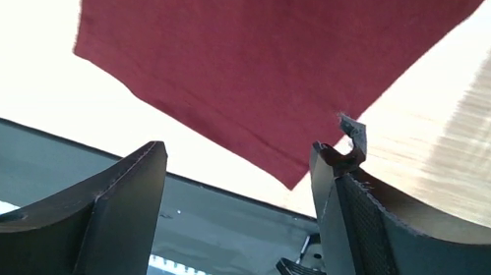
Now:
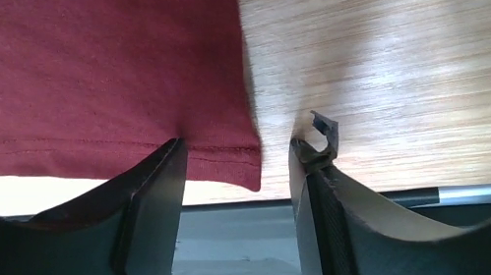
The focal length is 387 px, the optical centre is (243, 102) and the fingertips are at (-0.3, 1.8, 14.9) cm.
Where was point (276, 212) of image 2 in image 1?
[273, 215]
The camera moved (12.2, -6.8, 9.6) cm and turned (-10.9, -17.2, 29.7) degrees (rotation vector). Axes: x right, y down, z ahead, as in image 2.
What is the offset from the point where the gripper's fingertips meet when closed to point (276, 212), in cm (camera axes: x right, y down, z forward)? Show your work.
Same point in image 1: (273, 215)
Lens distortion: small
Corrected for the turn = (273, 215) rotated by (10.9, 17.2, -29.7) degrees = (426, 86)
Disparity in x = 426 - 276 = 150 px
Pixels from centre = 426 - 243 = 183 px
Depth = (focal length × move right - pixels from centre × move ahead) / disparity = (387 × 12.2 - 183 × 9.6) / 150 = (4721.4 - 1756.8) / 150 = 2964.6 / 150 = 19.8 cm
Right of the camera = (x - centre x) × depth / focal length = (276 - 243) × 19.8 / 387 = 1.7 cm
Down from the camera = (y - centre y) × depth / focal length = (212 - 102) × 19.8 / 387 = 5.6 cm
Offset = (right, down, depth) - fingertips = (1.7, 5.6, 19.8) - (-0.3, 1.8, 14.9) = (2.0, 3.8, 4.9) cm
Between the fingers? no
